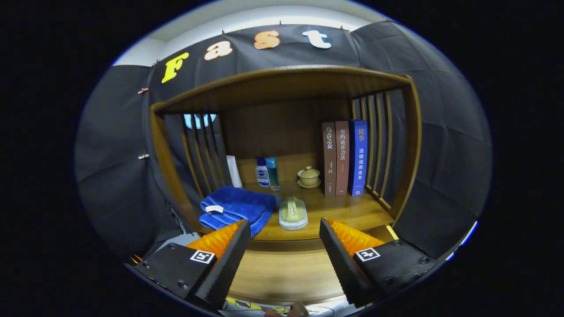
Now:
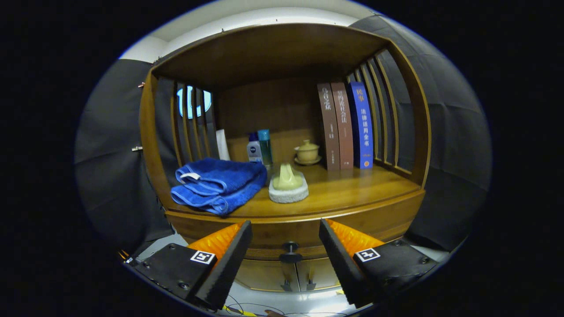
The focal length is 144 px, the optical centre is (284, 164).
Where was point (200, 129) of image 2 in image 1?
[212, 154]
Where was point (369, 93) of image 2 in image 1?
[371, 124]
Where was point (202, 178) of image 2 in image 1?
[226, 210]
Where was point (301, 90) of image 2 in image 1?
[306, 114]
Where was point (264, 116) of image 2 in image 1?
[270, 138]
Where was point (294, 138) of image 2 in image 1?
[298, 161]
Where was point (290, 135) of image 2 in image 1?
[294, 158]
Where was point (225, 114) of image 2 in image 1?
[233, 135]
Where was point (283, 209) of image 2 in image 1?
[289, 234]
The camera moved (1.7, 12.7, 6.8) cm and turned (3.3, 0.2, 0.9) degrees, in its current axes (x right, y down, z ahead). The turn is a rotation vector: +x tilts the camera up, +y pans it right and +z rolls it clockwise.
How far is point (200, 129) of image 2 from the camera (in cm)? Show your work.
Same point in image 1: (212, 154)
Lens distortion: too large to triangulate
Depth by eye ≈ 40.0 cm
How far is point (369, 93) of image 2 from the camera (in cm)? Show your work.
Same point in image 1: (371, 124)
Lens distortion: too large to triangulate
Depth by eye ≈ 32.1 cm
